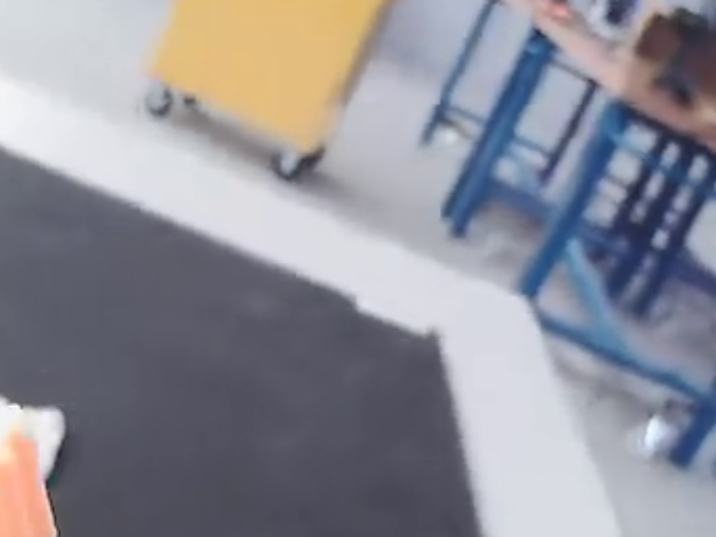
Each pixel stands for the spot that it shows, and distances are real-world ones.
Input: need distance point (203, 7) to point (514, 504)
Output: Looks like 2.985 metres.
Input: Between point (94, 464) and point (552, 485), how far is it?
Output: Just about 0.360 metres.
Input: What's the length of the vector from point (126, 224) to point (172, 467)?
Output: Around 0.329 metres.
